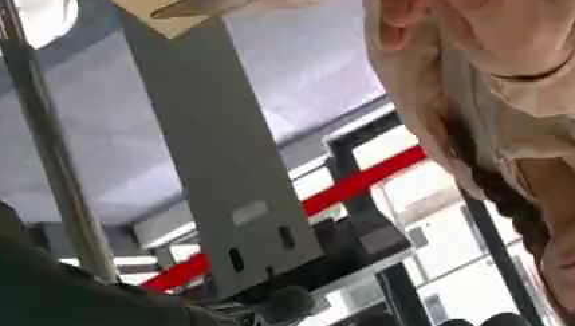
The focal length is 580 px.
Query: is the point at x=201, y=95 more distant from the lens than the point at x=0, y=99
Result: No
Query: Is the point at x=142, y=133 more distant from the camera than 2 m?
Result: Yes
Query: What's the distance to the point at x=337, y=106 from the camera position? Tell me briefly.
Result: The depth is 3.23 m.
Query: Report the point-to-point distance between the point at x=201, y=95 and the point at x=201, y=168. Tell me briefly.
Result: Around 0.15 m.
